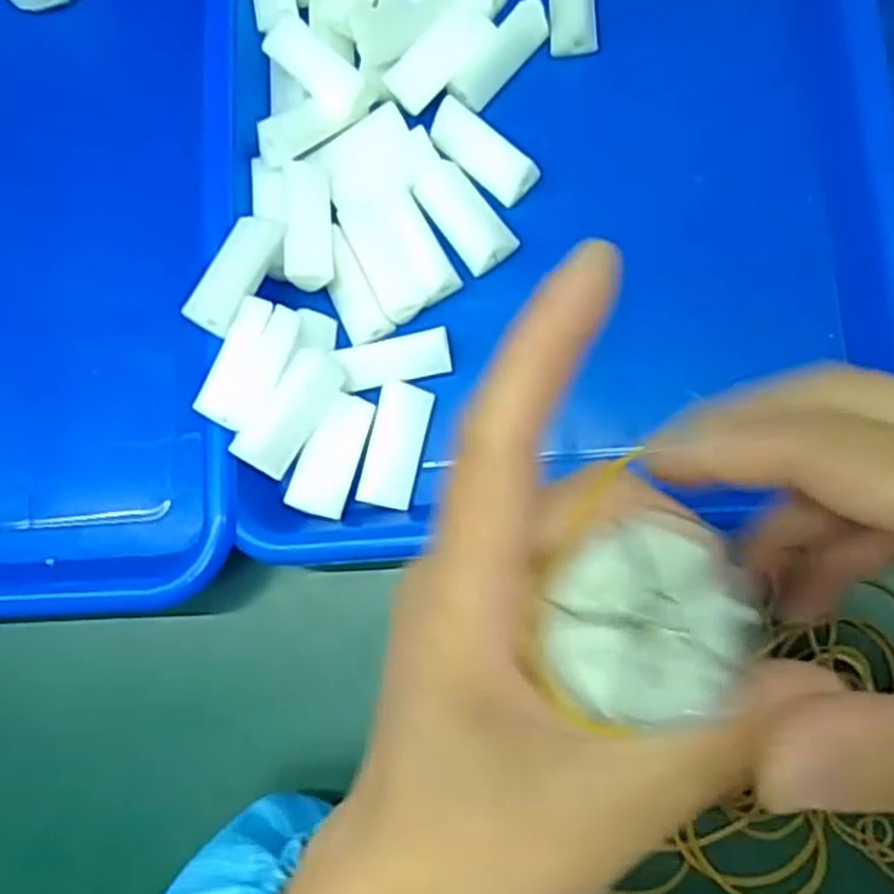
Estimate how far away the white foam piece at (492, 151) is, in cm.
31.8
